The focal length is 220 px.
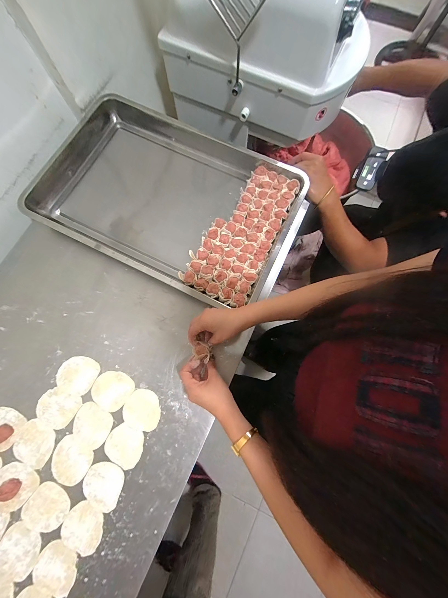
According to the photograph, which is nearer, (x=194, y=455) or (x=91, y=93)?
(x=194, y=455)

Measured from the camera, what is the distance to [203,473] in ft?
3.601

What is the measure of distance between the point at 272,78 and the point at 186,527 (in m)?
1.765

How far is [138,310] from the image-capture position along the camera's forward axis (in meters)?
0.495

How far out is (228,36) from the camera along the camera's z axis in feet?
1.652

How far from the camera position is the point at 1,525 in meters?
0.403

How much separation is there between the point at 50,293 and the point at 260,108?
29.19 inches

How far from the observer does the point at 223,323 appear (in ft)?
1.317

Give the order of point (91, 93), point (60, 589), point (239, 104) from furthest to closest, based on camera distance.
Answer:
point (239, 104) → point (91, 93) → point (60, 589)

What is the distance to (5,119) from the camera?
1.538ft

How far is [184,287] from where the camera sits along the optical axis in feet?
1.514

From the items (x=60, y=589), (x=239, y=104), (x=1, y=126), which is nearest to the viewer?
(x=60, y=589)

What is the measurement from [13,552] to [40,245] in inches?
23.77

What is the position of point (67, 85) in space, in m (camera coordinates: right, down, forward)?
(-0.360, -0.491, 0.506)

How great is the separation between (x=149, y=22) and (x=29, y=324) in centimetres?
88.4

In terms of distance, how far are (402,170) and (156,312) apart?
710 millimetres

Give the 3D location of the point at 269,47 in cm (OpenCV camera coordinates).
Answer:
(12.1, -66.7, 58.3)

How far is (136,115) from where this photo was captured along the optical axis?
1.913 feet

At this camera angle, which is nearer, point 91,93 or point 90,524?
point 90,524

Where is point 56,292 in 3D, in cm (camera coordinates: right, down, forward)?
(-38.6, -1.5, 50.6)

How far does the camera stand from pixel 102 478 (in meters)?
0.424

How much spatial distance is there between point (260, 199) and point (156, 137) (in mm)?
344

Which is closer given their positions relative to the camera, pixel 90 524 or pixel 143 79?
pixel 90 524
